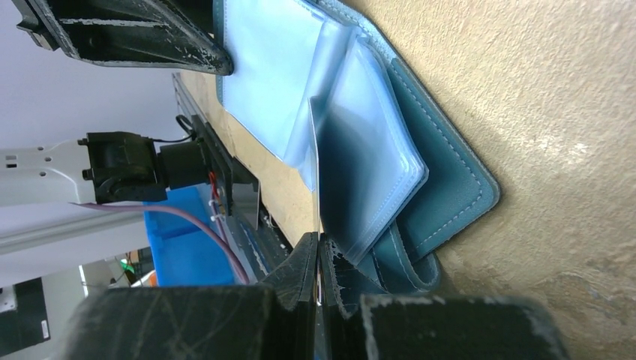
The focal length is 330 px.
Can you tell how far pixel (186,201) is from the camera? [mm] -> 660 millimeters
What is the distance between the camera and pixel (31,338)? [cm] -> 96.9 centimeters
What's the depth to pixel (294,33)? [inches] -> 5.3 inches
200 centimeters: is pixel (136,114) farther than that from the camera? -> no
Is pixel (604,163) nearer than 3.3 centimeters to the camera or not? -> no
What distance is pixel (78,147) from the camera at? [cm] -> 37.7 centimeters
